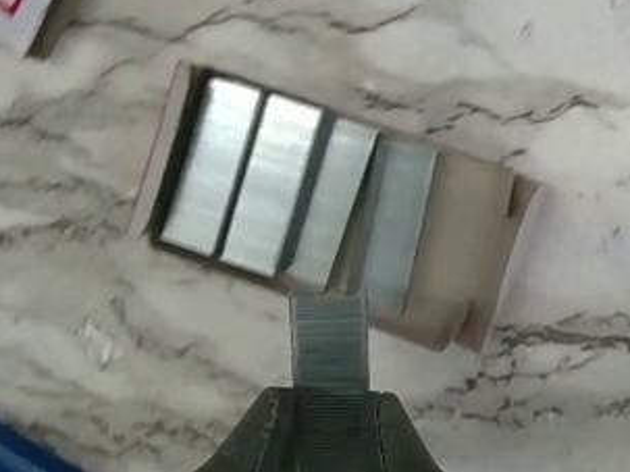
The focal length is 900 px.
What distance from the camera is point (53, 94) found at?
0.667ft

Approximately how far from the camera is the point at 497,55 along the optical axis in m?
0.186

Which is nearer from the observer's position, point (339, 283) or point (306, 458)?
point (306, 458)

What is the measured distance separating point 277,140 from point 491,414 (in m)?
0.074

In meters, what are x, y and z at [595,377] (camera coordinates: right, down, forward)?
(0.060, 0.030, 0.188)

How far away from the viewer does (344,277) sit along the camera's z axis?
0.194m

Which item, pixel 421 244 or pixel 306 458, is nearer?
pixel 306 458

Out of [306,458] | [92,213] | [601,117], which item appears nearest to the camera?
[306,458]

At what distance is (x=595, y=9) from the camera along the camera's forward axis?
0.598 ft

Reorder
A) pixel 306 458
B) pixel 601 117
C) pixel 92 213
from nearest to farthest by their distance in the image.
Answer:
1. pixel 306 458
2. pixel 601 117
3. pixel 92 213

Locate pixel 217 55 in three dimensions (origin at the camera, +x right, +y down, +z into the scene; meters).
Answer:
(-0.020, -0.038, 0.196)

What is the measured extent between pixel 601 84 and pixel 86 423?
5.36 inches

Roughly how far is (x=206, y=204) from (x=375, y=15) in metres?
0.053

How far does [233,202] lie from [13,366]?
0.068 metres

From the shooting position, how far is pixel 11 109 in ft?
0.674

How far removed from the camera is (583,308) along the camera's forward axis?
18.8cm

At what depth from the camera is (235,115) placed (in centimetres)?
18.9

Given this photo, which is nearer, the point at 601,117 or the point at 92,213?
the point at 601,117

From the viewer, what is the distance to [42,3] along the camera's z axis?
0.190 m

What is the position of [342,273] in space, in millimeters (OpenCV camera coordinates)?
(6, 8, 194)

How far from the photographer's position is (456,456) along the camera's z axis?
195 mm

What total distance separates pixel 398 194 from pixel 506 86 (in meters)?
0.031
